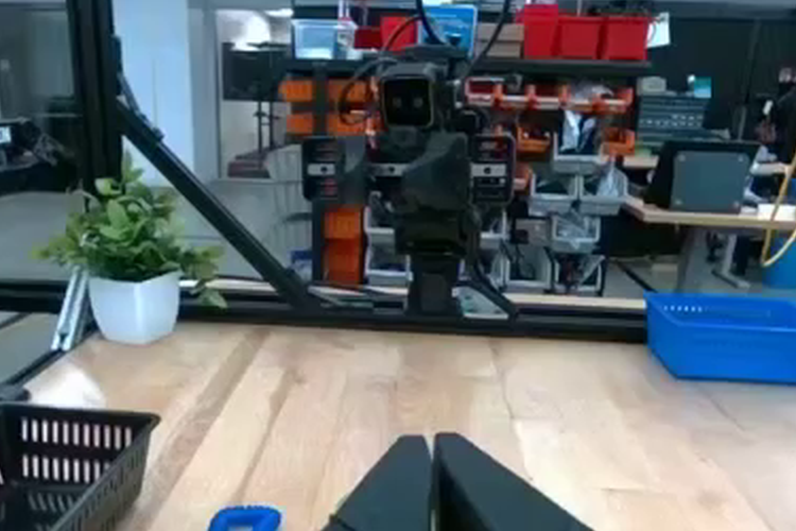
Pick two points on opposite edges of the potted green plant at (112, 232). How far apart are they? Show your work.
Actual size ≈ 15.2 cm
Edges: (77, 191), (177, 309)
Apparent size = √((177 − 77)² + (309 − 191)²) = 155 px
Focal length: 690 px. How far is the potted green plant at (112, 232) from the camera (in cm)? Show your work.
Depth = focal length × actual size / apparent size = 690 × 15.2 / 155 = 67.7 cm
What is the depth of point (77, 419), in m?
0.430
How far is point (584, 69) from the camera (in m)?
2.153
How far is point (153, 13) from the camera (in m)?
4.677
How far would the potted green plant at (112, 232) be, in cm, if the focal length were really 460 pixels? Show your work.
Depth = focal length × actual size / apparent size = 460 × 15.2 / 155 = 45.1 cm
